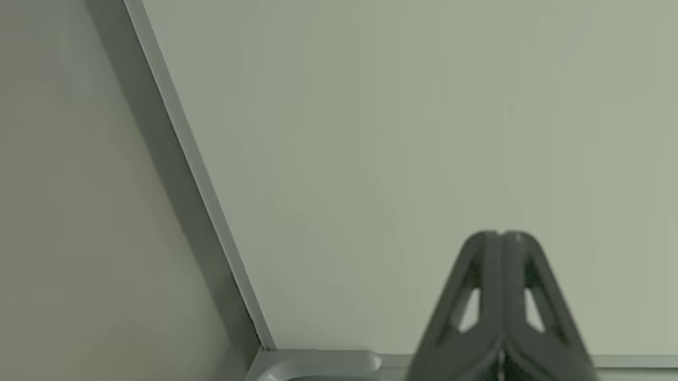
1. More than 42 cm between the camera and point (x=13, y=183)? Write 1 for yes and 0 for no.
1
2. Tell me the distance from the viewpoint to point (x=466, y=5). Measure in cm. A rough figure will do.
69 cm
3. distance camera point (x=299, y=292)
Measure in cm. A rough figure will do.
92 cm
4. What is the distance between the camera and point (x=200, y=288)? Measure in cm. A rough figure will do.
99 cm
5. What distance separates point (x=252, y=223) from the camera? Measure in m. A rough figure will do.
0.88 m
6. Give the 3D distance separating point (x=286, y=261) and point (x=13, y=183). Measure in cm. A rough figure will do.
33 cm
